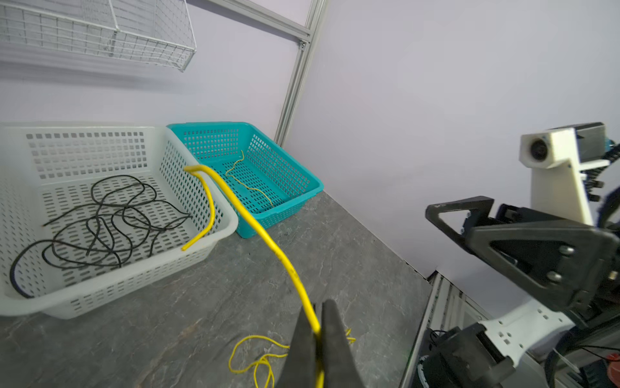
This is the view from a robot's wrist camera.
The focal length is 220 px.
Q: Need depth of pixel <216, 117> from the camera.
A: about 671 millimeters
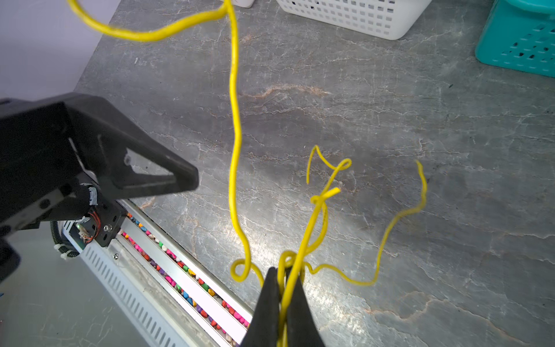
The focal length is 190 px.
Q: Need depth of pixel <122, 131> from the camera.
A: about 116 millimeters
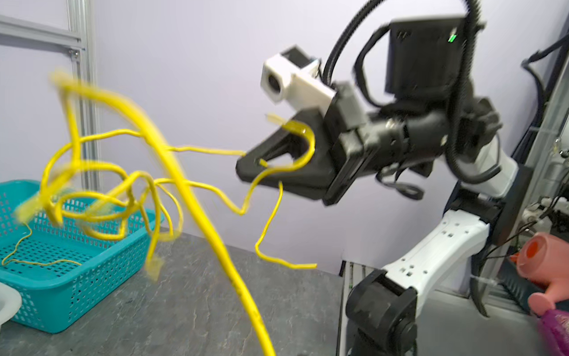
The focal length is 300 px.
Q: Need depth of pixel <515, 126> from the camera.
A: about 613 millimeters
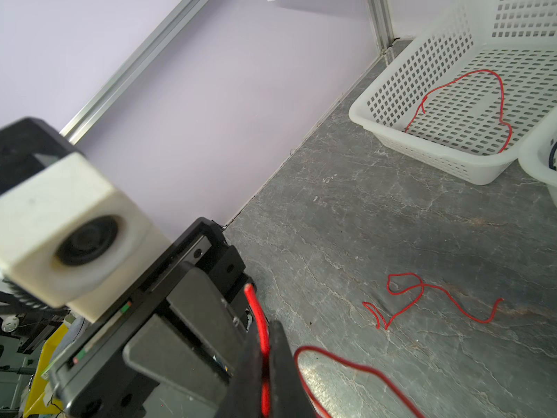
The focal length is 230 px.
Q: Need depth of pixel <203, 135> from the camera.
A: about 555 millimeters
